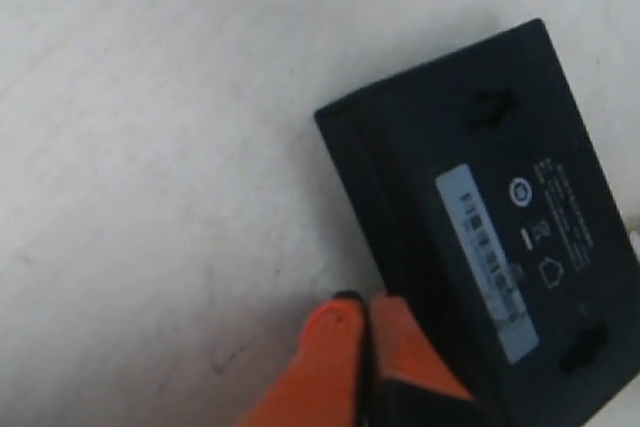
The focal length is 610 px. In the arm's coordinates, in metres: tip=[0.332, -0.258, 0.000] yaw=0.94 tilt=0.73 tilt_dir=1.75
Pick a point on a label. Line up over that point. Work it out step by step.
Label: at (485, 263)
Where the gripper would land: (353, 332)
Error right in the picture ~ 0.013 m
Error up in the picture ~ 0.014 m
Picture right, in the arm's axes = (cos(yaw), sin(yaw)) = (cos(0.94), sin(0.94)) = (0.590, 0.808)
Picture up, in the arm's axes = (-sin(yaw), cos(yaw)) = (-0.808, 0.590)
Move = error right * picture right + error up * picture up = 0.013 * (0.590, 0.808) + 0.014 * (-0.808, 0.590) = (-0.004, 0.019) m
New position = tip + move = (0.332, -0.258) + (-0.004, 0.019) = (0.328, -0.239) m
Length of the move = sqrt((-0.004)**2 + 0.019**2) = 0.019 m
Lined up before moving (within 0.02 m)? 0.019 < 0.02, so yes
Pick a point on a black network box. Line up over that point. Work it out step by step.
Black network box: at (551, 127)
Where the gripper would land: (353, 332)
Error right in the picture ~ 0.032 m
Error up in the picture ~ 0.042 m
Picture right, in the arm's axes = (cos(yaw), sin(yaw)) = (cos(0.94), sin(0.94)) = (0.590, 0.808)
Picture up, in the arm's axes = (-sin(yaw), cos(yaw)) = (-0.808, 0.590)
Move = error right * picture right + error up * picture up = 0.032 * (0.590, 0.808) + 0.042 * (-0.808, 0.590) = (-0.015, 0.051) m
New position = tip + move = (0.332, -0.258) + (-0.015, 0.051) = (0.317, -0.207) m
Length of the move = sqrt((-0.015)**2 + 0.051**2) = 0.053 m
Lined up before moving (within 0.02 m)? 0.053 >= 0.02, so no
